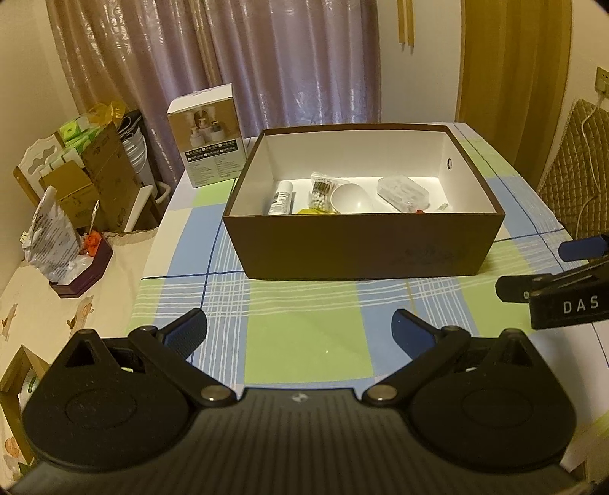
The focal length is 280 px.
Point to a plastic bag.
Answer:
[51, 236]

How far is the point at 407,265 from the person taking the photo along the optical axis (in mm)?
345

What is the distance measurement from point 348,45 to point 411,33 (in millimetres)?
524

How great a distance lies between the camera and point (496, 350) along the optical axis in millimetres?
71

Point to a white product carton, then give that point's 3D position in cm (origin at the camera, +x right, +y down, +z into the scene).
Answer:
(207,135), at (-18.0, -20.7, 50.7)

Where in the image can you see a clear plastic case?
[403,192]

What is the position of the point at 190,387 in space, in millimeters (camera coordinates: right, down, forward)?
(-28, 37, 62)

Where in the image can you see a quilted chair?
(574, 167)

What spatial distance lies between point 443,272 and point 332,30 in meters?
1.375

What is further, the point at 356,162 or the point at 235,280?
the point at 356,162

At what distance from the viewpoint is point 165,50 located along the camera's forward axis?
110.2cm

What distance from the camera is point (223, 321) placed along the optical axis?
1.170 ft

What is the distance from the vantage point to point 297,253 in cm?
34.8

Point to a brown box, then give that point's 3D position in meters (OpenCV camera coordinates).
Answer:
(357, 248), at (0.069, 0.008, 0.331)

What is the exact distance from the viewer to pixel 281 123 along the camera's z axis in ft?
5.046

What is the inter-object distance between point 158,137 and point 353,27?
4.084ft

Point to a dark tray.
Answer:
(84,277)

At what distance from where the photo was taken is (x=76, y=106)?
1.226 m

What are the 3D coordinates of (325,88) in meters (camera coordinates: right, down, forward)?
(0.142, -0.845, 1.394)

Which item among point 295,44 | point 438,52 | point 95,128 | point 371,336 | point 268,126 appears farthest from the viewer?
point 268,126

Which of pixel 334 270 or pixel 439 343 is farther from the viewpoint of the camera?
pixel 334 270

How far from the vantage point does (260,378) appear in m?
0.297

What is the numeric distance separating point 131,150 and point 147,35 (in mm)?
658
